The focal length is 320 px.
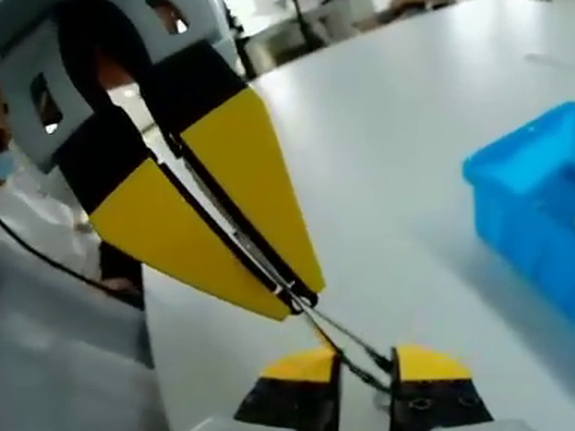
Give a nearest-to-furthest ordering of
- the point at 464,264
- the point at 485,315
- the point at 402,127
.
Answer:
the point at 485,315 → the point at 464,264 → the point at 402,127

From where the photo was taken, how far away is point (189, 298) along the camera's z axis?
24.5cm

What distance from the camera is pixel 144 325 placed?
246mm

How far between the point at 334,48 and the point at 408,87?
357 millimetres

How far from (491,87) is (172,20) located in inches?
14.20

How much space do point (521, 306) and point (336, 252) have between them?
12.7 cm

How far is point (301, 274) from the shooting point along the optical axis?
0.227 feet

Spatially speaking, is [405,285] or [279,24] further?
[279,24]

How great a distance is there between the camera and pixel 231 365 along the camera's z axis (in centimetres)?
18.5

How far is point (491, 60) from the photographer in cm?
34.6

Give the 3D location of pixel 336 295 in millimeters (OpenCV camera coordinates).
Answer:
(29, 50, 193)

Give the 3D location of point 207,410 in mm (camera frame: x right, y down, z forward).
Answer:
(-57, 120, 167)

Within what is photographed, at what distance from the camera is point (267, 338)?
19.0cm

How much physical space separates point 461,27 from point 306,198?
21.86 inches

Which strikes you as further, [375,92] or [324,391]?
[375,92]

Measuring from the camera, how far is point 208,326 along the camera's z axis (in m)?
0.22

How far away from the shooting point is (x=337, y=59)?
1.858ft
